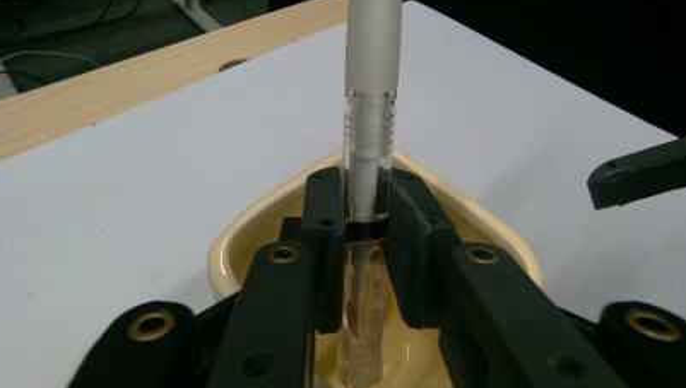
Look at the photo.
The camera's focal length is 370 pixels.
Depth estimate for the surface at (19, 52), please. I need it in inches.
about 57.6 inches
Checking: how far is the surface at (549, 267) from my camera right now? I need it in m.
about 0.252 metres
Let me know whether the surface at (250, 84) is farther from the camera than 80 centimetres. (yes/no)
no
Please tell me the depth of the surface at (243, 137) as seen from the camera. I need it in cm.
about 29.3 centimetres
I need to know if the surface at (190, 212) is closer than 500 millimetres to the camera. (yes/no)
yes
